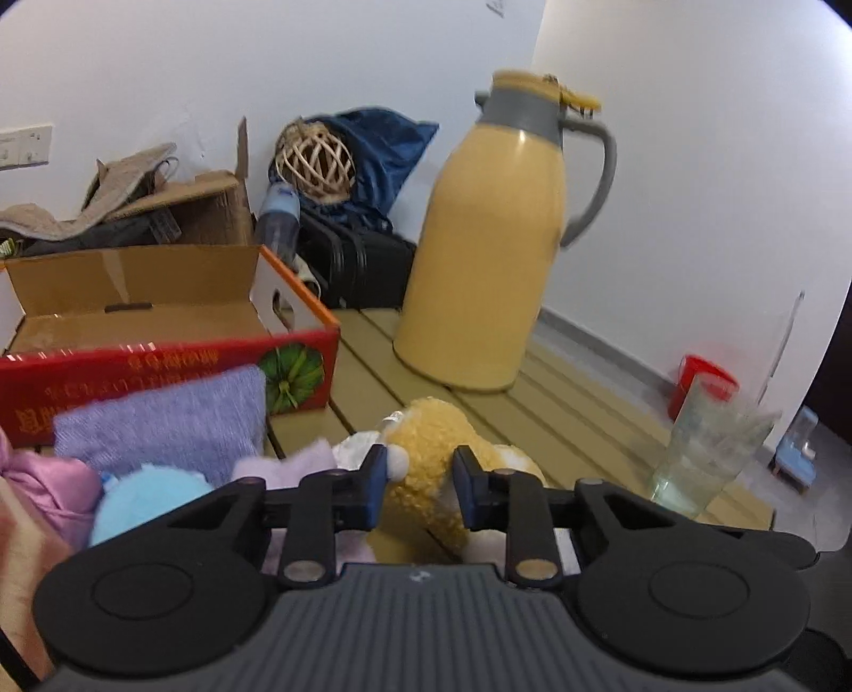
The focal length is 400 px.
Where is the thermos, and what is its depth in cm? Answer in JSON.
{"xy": [490, 255], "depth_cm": 33.3}
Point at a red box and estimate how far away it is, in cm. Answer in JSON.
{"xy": [160, 372], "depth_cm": 20.2}
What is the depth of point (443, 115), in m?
1.029
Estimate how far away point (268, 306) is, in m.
0.387
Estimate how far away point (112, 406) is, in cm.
17.0
